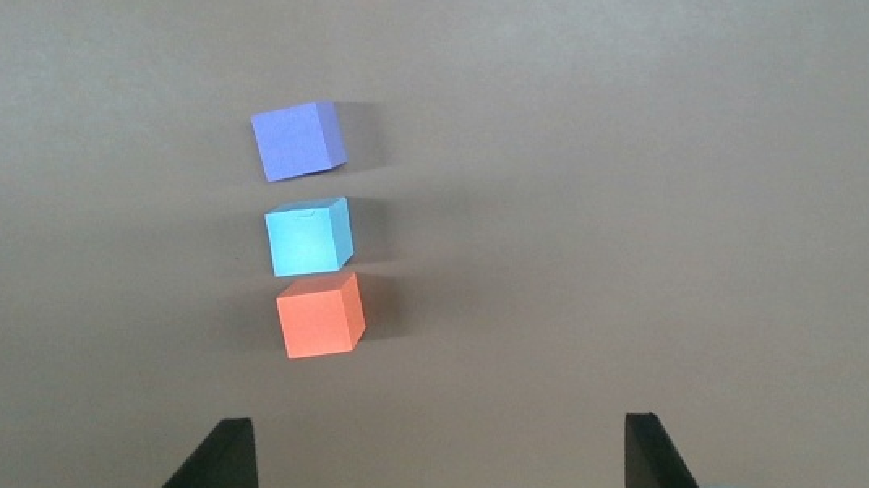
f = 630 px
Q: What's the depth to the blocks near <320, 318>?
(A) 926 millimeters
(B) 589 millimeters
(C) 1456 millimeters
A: (B) 589 millimeters
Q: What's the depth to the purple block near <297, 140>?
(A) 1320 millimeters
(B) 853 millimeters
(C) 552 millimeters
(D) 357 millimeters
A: (C) 552 millimeters
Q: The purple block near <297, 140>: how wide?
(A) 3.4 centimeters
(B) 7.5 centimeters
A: (B) 7.5 centimeters
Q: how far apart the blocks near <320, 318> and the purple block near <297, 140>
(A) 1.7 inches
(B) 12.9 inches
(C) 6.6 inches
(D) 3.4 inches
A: (C) 6.6 inches
